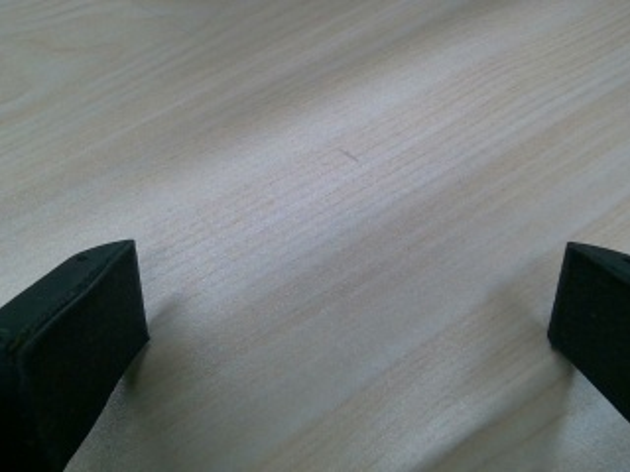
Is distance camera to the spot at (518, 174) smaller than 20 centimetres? Yes
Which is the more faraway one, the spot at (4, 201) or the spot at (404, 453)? The spot at (4, 201)
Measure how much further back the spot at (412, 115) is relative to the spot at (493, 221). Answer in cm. About 2.3 centimetres
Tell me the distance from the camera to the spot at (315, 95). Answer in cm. About 17.0 centimetres
